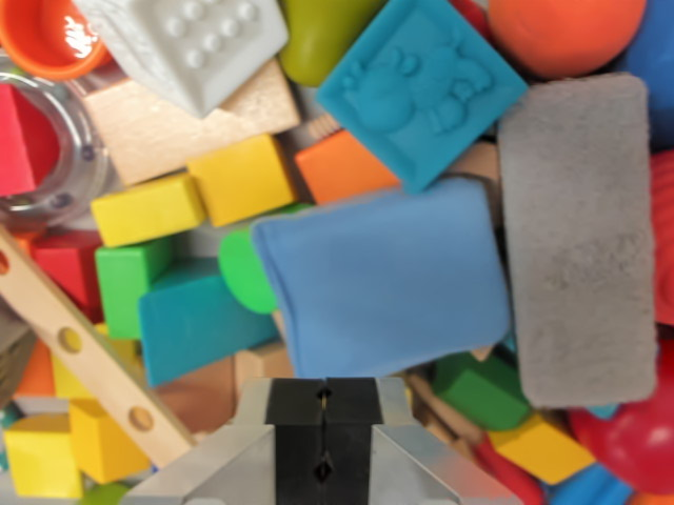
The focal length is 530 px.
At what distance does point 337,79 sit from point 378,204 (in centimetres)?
4.6

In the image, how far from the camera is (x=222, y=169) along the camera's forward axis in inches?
9.64

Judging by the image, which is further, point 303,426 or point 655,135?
point 655,135

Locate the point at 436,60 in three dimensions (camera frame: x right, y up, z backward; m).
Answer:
(0.038, 0.063, -0.190)

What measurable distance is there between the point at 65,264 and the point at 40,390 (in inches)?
3.07

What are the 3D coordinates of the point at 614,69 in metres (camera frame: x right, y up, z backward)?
(0.116, 0.070, -0.222)

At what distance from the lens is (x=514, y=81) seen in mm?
186

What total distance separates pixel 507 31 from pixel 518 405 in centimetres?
16.7

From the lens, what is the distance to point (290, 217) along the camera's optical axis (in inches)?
8.50

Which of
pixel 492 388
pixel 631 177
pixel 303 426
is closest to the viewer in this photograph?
pixel 303 426

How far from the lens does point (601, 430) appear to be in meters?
0.250

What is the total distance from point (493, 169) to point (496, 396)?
109mm

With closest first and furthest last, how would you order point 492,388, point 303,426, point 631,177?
point 303,426
point 631,177
point 492,388

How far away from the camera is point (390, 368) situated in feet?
0.712

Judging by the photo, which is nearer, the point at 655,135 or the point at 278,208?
the point at 655,135

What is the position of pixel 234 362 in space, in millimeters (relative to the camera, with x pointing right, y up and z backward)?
(-45, -58, -287)

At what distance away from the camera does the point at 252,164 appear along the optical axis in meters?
0.244

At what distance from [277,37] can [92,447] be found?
20.8 centimetres

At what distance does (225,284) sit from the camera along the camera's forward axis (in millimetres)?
259

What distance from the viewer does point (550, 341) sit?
0.212 metres

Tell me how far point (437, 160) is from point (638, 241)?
0.077 meters

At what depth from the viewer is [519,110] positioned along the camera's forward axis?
20.1cm

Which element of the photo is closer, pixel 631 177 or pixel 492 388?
pixel 631 177
